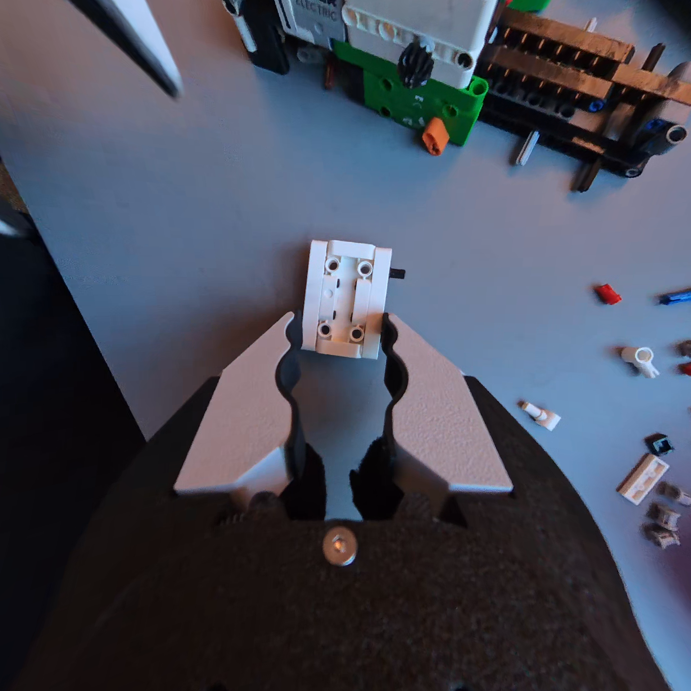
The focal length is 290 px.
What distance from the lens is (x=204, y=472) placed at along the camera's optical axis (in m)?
0.065

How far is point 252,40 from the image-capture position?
14.8cm

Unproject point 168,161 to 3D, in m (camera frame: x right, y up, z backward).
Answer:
(-0.103, 0.107, -0.169)

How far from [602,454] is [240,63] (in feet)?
0.930

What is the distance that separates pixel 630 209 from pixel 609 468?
0.417ft

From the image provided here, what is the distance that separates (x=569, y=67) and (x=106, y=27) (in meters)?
0.175

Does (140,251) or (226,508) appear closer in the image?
(226,508)

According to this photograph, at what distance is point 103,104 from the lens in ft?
0.568

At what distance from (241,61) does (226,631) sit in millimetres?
239

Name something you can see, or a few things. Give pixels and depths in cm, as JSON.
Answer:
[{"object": "partly built model", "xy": [411, 56], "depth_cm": 10.6}, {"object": "grey table", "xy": [187, 187], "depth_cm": 16.8}]

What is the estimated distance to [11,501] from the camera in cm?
16.9

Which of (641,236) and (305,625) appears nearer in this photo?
(305,625)

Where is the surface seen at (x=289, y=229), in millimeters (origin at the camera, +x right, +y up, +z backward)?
(-31, 65, -161)

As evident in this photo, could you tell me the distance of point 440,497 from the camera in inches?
2.51

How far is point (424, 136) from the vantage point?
5.63 inches

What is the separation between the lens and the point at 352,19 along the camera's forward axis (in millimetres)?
114

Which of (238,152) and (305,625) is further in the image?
(238,152)

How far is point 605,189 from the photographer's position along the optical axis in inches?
5.62
